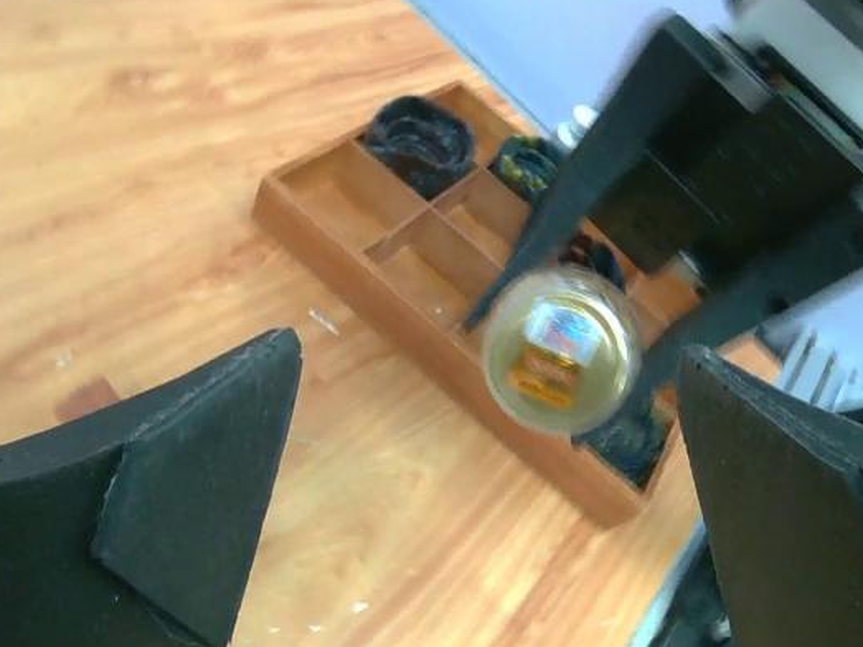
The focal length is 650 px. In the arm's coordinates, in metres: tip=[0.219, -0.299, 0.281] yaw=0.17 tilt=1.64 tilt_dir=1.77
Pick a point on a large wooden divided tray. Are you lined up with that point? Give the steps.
Large wooden divided tray: at (406, 259)
Spot straight below the gripper: (276, 643)
Offset right in the image: about 0.033 m
Offset up in the image: about 0.279 m
Image right, in the arm's axes = (cos(yaw), sin(yaw)) = (cos(0.17), sin(0.17)) = (0.986, 0.169)
Image up, in the arm's axes = (-sin(yaw), cos(yaw)) = (-0.169, 0.986)
Move = offset right * image right + offset up * image up = 0.033 * (0.986, 0.169) + 0.279 * (-0.169, 0.986) = (-0.015, 0.281) m
Target = tip + move = (0.219, -0.299) + (-0.015, 0.281) = (0.204, -0.018) m
Distance to move = sqrt((-0.015)^2 + 0.281^2) = 0.281 m
Lined up (within 0.02 m)? 0.281 >= 0.02, so no
